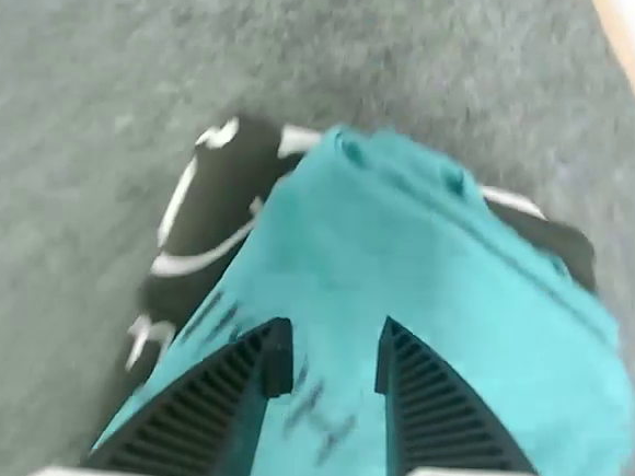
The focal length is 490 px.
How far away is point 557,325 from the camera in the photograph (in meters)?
0.154

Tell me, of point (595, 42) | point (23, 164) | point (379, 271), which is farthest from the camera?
point (595, 42)

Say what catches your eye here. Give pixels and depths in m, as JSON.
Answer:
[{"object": "teal shirt", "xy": [428, 260], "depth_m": 0.149}, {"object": "black shirt", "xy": [215, 228], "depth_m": 0.157}]

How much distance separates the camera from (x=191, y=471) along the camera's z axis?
8.0 cm

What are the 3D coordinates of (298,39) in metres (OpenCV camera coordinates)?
(-0.008, -0.080, 0.201)

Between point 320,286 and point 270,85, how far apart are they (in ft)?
0.300

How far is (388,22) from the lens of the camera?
8.23 inches

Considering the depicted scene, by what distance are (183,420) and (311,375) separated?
0.212ft

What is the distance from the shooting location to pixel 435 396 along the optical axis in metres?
0.098

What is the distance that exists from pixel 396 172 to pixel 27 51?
14.1 cm

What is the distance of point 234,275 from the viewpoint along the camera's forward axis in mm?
148

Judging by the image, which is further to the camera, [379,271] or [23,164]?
[23,164]

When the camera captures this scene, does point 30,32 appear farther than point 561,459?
Yes

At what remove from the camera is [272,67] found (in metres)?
0.198

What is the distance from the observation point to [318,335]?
151mm

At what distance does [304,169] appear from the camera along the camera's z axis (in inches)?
5.69

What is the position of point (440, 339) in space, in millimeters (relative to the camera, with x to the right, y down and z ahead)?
(38, 31, 152)

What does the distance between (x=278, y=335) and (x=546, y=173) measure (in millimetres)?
165
